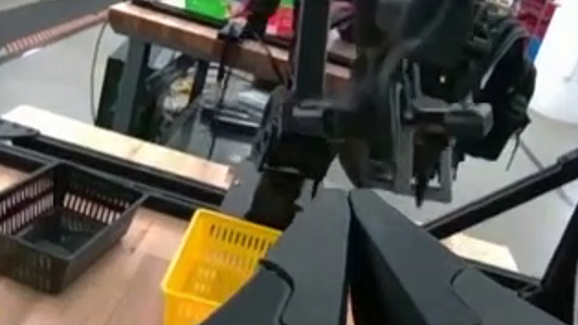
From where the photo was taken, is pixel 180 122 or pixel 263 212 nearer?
pixel 263 212

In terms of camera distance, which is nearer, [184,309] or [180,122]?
[184,309]

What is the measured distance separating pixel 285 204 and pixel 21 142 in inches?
13.71

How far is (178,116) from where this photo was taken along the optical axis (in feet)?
8.64

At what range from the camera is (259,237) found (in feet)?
2.12

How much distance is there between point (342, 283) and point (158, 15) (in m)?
1.80

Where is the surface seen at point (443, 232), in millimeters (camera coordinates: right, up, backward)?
(186, -83, -721)

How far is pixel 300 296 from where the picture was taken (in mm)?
66

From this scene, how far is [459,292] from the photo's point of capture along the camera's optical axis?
6.7 centimetres

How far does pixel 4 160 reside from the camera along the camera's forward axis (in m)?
0.73

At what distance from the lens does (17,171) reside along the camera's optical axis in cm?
72.7

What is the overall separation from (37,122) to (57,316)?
0.40m

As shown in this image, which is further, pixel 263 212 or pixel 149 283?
pixel 263 212

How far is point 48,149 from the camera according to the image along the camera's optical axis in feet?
2.53

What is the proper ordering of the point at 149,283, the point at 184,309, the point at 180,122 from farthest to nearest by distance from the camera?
the point at 180,122
the point at 149,283
the point at 184,309

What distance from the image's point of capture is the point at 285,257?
0.248 ft

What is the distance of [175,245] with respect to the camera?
681 millimetres

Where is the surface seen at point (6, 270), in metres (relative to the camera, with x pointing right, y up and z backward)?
(-0.257, -0.098, -0.554)

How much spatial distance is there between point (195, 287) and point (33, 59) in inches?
128.16

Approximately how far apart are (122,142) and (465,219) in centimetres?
49.0

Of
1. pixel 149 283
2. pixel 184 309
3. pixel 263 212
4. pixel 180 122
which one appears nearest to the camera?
pixel 184 309

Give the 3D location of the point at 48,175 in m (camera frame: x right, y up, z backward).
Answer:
(-0.265, -0.013, -0.663)

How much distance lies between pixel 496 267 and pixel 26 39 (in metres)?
3.52
